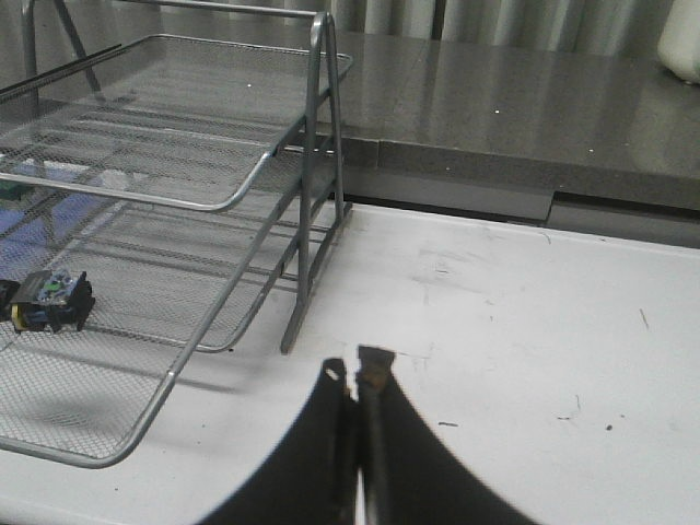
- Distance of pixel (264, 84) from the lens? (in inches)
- Pixel (264, 84) sits about 24.9 in away.
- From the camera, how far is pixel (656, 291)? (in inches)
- I'd say 23.5 in.
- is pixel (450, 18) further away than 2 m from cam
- no
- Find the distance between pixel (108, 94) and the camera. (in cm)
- Pixel (108, 94) sits about 57.8 cm away.
